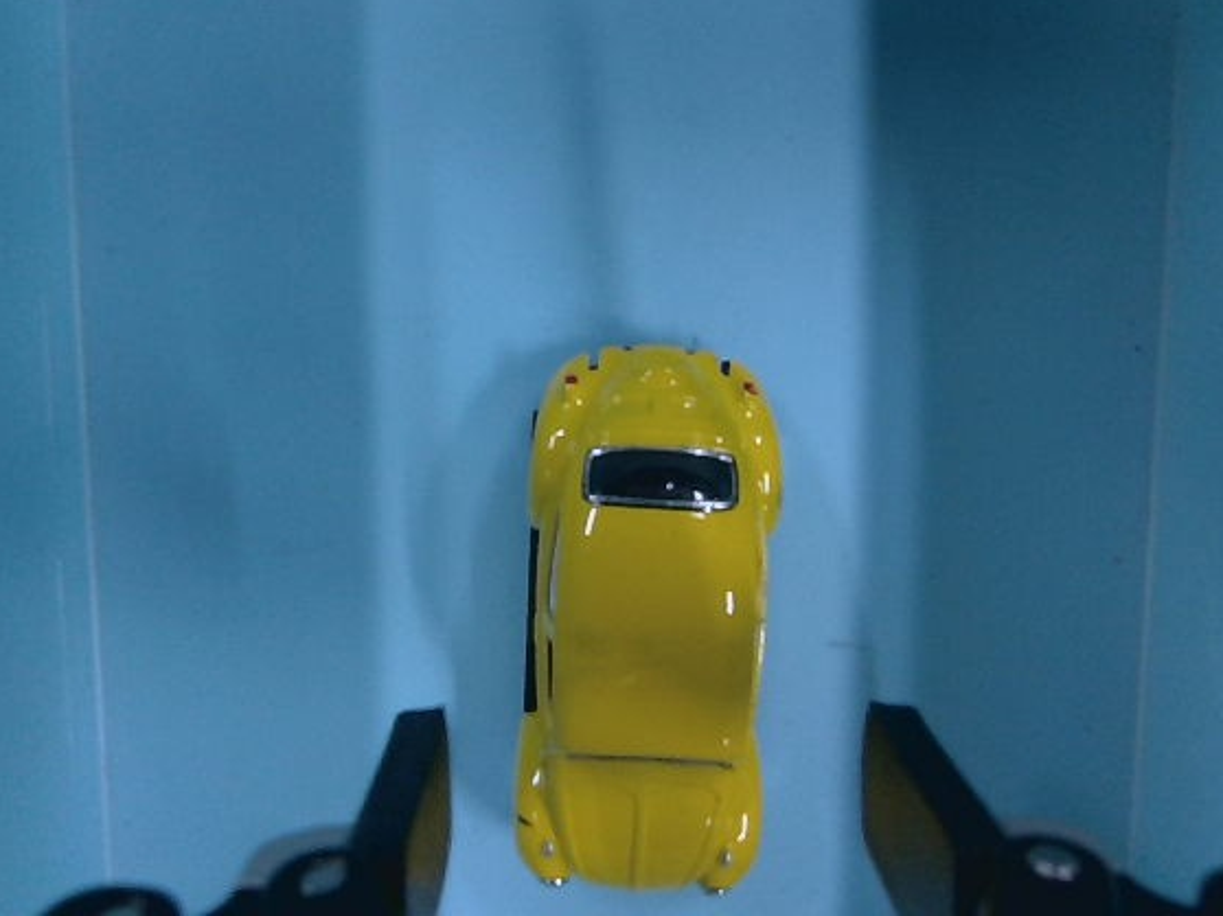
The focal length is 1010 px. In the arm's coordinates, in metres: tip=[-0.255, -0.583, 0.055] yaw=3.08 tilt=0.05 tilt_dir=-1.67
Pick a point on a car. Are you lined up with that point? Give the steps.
Car: pixel (654, 443)
Spot straight below the gripper: (649, 729)
Offset right in the image: about 0.002 m
Offset up in the image: about 0.049 m
Image right, in the arm's axes = (cos(yaw), sin(yaw)) = (cos(3.08), sin(3.08)) = (-0.998, 0.062)
Image up, in the arm's axes = (-sin(yaw), cos(yaw)) = (-0.062, -0.998)
Move = offset right * image right + offset up * image up = 0.002 * (-0.998, 0.062) + 0.049 * (-0.062, -0.998) = (-0.005, -0.049) m
Goal = tip + move = (-0.255, -0.583) + (-0.005, -0.049) = (-0.260, -0.632) m
Distance to move = sqrt((-0.005)^2 + (-0.049)^2) = 0.049 m
Lined up (within 0.02 m)? 0.049 >= 0.02, so no
